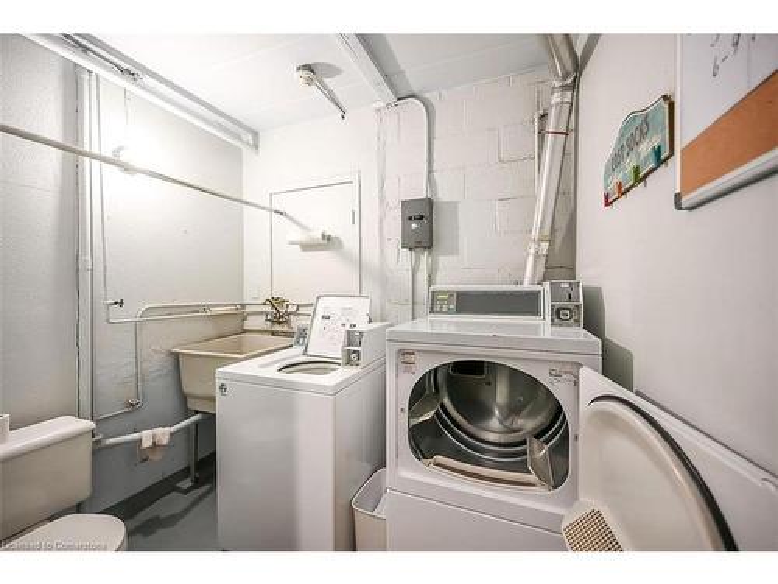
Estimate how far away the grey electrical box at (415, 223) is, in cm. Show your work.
Edges: (417, 198), (417, 249)
Physical size ~ 31.1 cm
Size in the image = 249 - 198 = 51 px
Focal length ~ 290 px
Distance = focal length * physical size / size in the image = 290 * 31.1 / 51 = 176.8 cm
